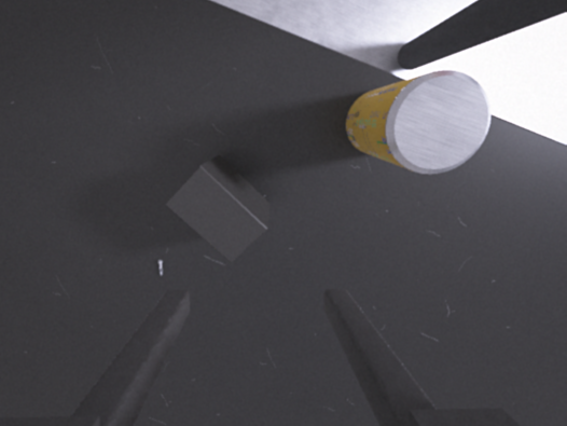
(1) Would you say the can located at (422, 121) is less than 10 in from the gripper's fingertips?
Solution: yes
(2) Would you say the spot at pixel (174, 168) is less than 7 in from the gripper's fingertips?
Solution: no
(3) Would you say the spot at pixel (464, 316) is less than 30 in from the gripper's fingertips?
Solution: yes
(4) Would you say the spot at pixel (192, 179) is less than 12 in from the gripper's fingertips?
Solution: yes
